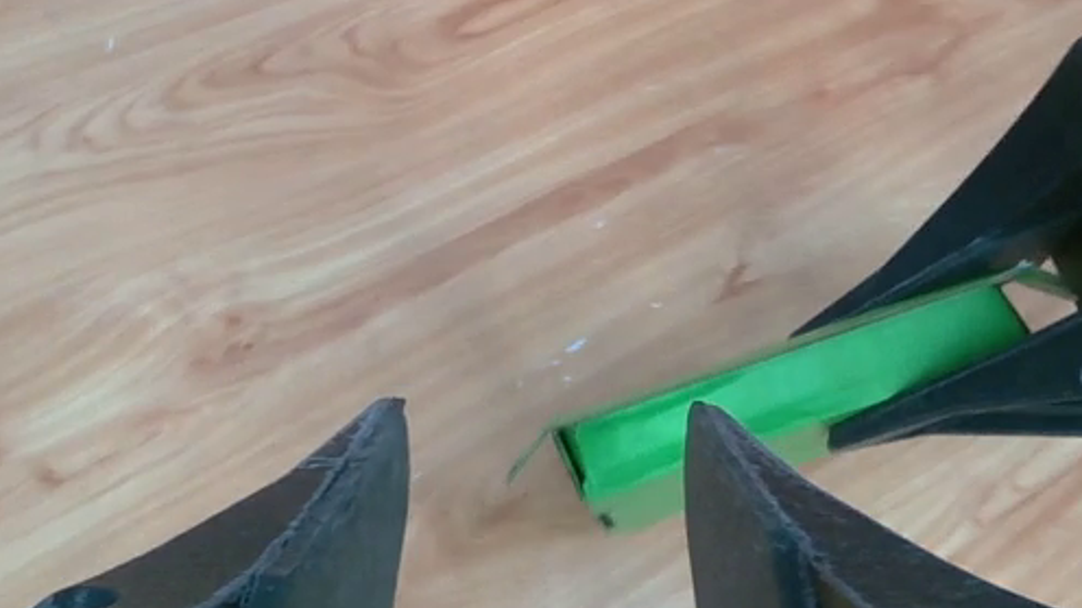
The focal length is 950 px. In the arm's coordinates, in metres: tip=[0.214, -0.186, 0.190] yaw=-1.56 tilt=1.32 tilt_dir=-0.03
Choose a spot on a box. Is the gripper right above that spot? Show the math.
Box: pixel (790, 399)
Spot straight below the gripper: (450, 587)
Gap right in the picture: about 0.079 m
Gap up in the picture: about 0.035 m
Picture right, in the arm's axes = (cos(yaw), sin(yaw)) = (cos(-1.56), sin(-1.56)) = (0.011, -1.000)
Picture up, in the arm's axes = (-sin(yaw), cos(yaw)) = (1.000, 0.011)
Move = gap right * picture right + gap up * picture up = 0.079 * (0.011, -1.000) + 0.035 * (1.000, 0.011) = (0.036, -0.079) m
Target = tip + move = (0.214, -0.186) + (0.036, -0.079) = (0.250, -0.265) m
Length of the move = sqrt(0.036^2 + (-0.079)^2) = 0.087 m
Lined up (within 0.02 m)? 0.087 >= 0.02, so no
